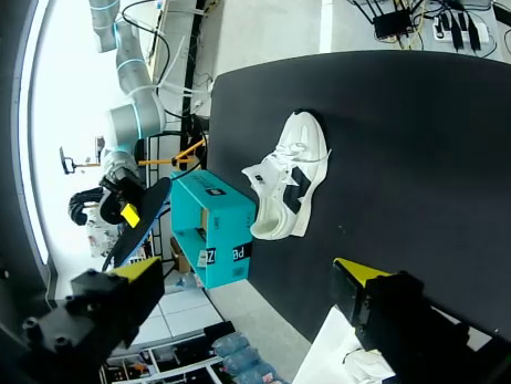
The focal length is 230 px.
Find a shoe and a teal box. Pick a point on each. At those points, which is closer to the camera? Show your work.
Shoe: pixel (290, 174), depth ≈ 44.1 cm
Teal box: pixel (211, 214), depth ≈ 61.5 cm
Compare the depths: 44.1 < 61.5
Closer to the camera: shoe
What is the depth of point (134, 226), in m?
0.365
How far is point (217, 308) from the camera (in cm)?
304.7
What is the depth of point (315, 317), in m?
0.498
